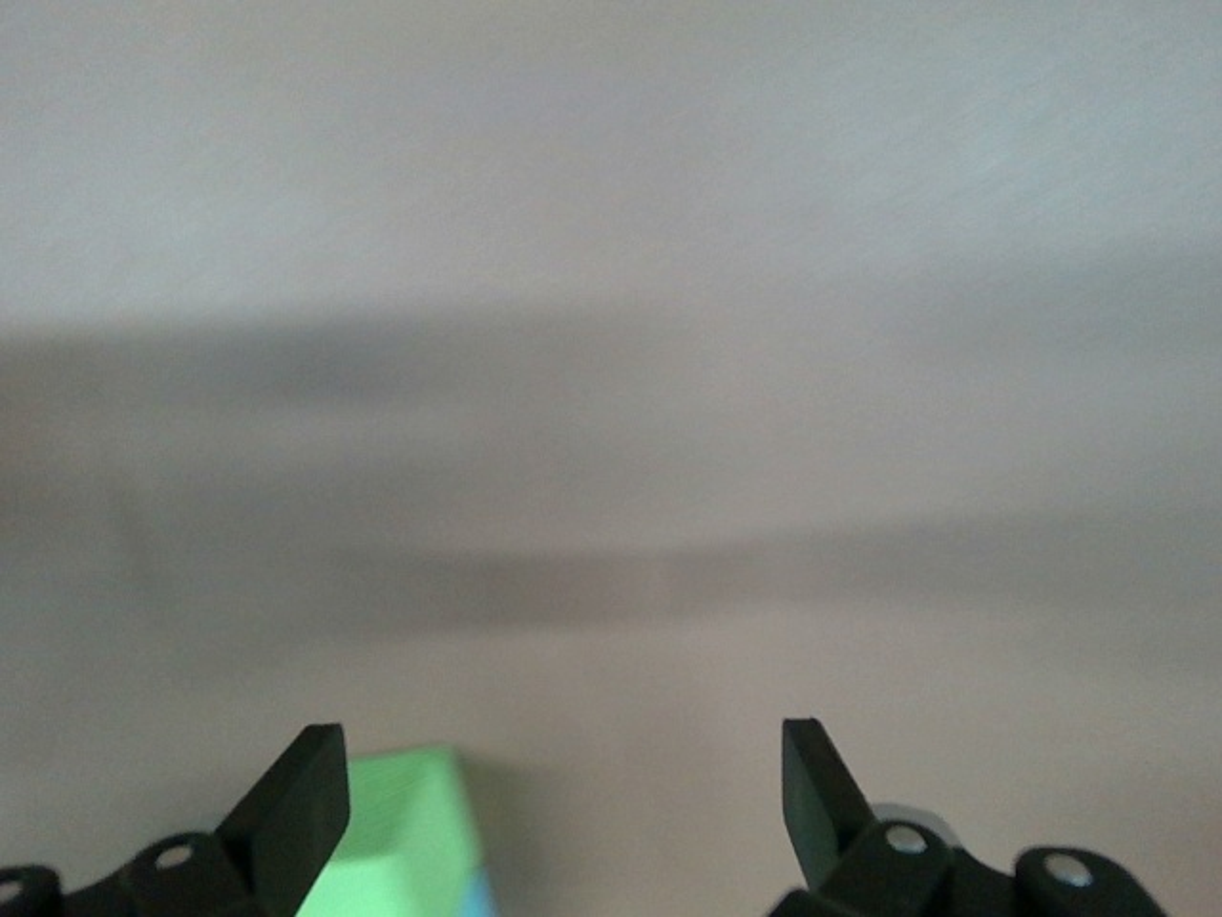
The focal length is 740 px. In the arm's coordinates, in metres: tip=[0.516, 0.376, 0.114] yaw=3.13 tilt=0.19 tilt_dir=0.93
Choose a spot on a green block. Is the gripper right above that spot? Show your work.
Green block: pixel (405, 860)
Going straight down, the gripper lands at: (617, 539)
Gap right in the image ≈ -0.069 m
Gap up in the image ≈ -0.100 m
Image right, in the arm's axes = (cos(yaw), sin(yaw)) = (cos(3.13), sin(3.13)) = (-1.000, 0.012)
Image up, in the arm's axes = (-sin(yaw), cos(yaw)) = (-0.012, -1.000)
Move = gap right · image right + gap up · image up = -0.069 · (-1.000, 0.012) + (-0.100) · (-0.012, -1.000) = (0.070, 0.099) m
Target = tip + move = (0.516, 0.376) + (0.070, 0.099) = (0.586, 0.475) m
Distance to move = √(0.070² + 0.099²) = 0.121 m
Lined up (within 0.02 m)? 0.121 ≥ 0.02, so no
